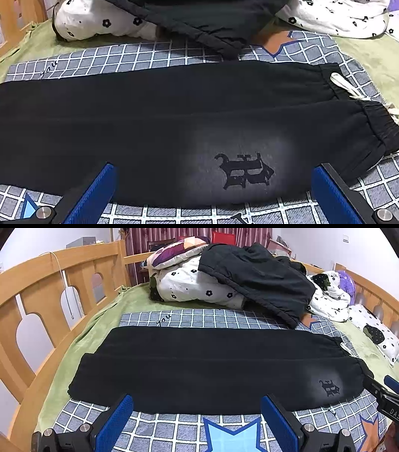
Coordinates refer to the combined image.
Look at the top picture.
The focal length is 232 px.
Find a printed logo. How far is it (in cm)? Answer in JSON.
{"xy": [245, 169], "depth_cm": 27.9}
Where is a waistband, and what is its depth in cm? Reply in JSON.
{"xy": [382, 128], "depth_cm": 29.2}
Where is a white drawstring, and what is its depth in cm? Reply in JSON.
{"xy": [346, 85], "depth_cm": 39.8}
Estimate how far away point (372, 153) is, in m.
0.274
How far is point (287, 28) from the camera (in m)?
0.703
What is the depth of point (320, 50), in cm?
52.3
